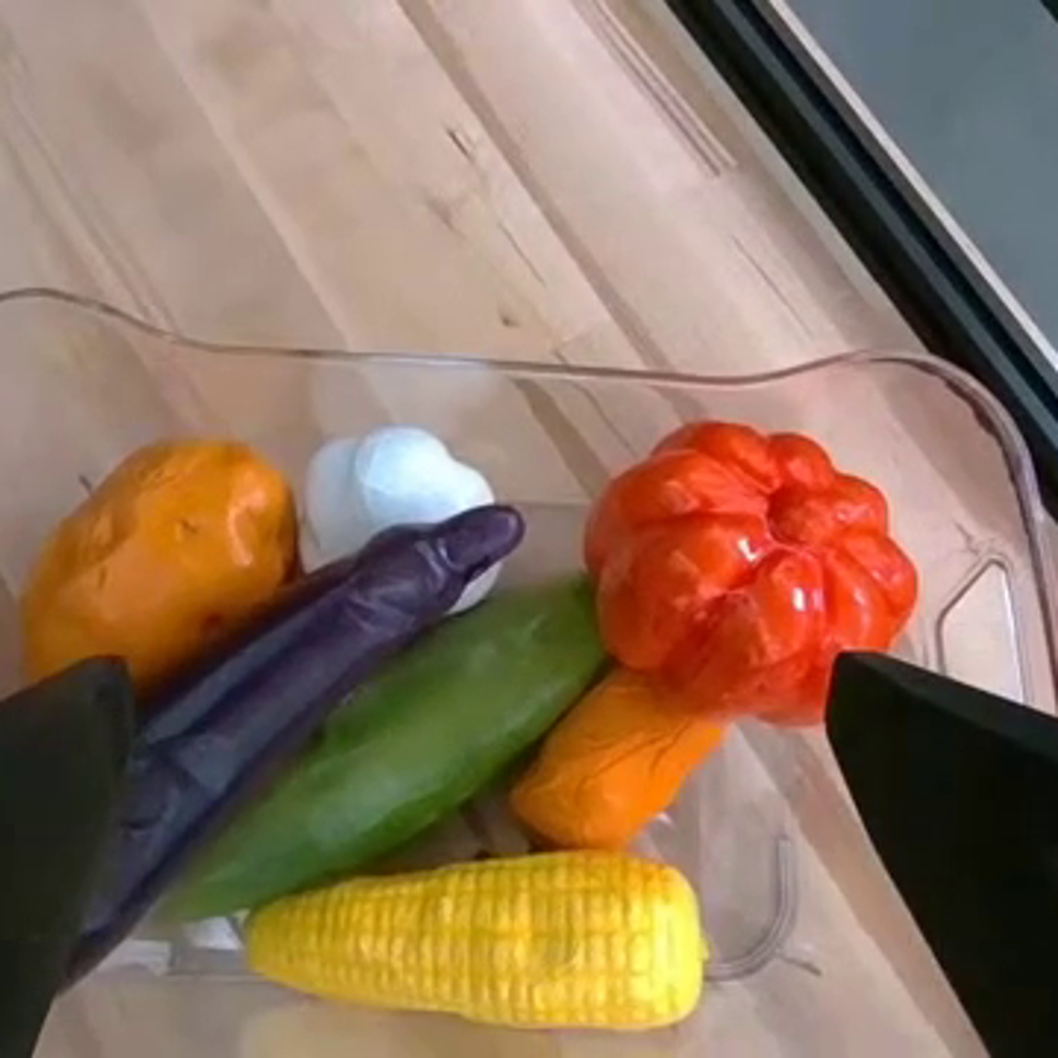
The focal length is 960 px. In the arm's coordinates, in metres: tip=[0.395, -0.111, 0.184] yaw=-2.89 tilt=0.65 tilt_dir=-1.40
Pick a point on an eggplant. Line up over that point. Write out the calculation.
Eggplant: pixel (304, 692)
Spot straight below the gripper: (413, 764)
Offset right in the image ≈ -0.027 m
Offset up in the image ≈ 0.014 m
Image right, in the arm's axes = (cos(yaw), sin(yaw)) = (cos(-2.89), sin(-2.89)) = (-0.969, -0.249)
Image up, in the arm's axes = (-sin(yaw), cos(yaw)) = (0.249, -0.969)
Move = offset right * image right + offset up * image up = -0.027 * (-0.969, -0.249) + 0.014 * (0.249, -0.969) = (0.030, -0.007) m
New position = tip + move = (0.395, -0.111) + (0.030, -0.007) = (0.425, -0.118) m
Distance to move = sqrt(0.030^2 + (-0.007)^2) = 0.031 m
Lined up before the move (within 0.02 m)? 0.031 >= 0.02, so no
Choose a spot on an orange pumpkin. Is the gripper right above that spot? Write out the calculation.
Orange pumpkin: pixel (753, 565)
Spot straight below the gripper: (413, 764)
Offset right in the image ≈ 0.077 m
Offset up in the image ≈ 0.044 m
Image right, in the arm's axes = (cos(yaw), sin(yaw)) = (cos(-2.89), sin(-2.89)) = (-0.969, -0.249)
Image up, in the arm's axes = (-sin(yaw), cos(yaw)) = (0.249, -0.969)
Move = offset right * image right + offset up * image up = 0.077 * (-0.969, -0.249) + 0.044 * (0.249, -0.969) = (-0.064, -0.062) m
New position = tip + move = (0.395, -0.111) + (-0.064, -0.062) = (0.331, -0.173) m
Distance to move = sqrt((-0.064)^2 + (-0.062)^2) = 0.089 m
Lined up (within 0.02 m)? 0.089 >= 0.02, so no
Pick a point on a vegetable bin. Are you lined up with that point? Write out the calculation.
Vegetable bin: pixel (980, 530)
Spot straight below the gripper: (413, 764)
Offset right in the image ≈ 0.200 m
Offset up in the image ≈ 0.083 m
Image right, in the arm's axes = (cos(yaw), sin(yaw)) = (cos(-2.89), sin(-2.89)) = (-0.969, -0.249)
Image up, in the arm's axes = (-sin(yaw), cos(yaw)) = (0.249, -0.969)
Move = offset right * image right + offset up * image up = 0.200 * (-0.969, -0.249) + 0.083 * (0.249, -0.969) = (-0.173, -0.130) m
New position = tip + move = (0.395, -0.111) + (-0.173, -0.130) = (0.222, -0.241) m
Distance to move = sqrt((-0.173)^2 + (-0.130)^2) = 0.216 m
Lined up (within 0.02 m)? 0.216 >= 0.02, so no
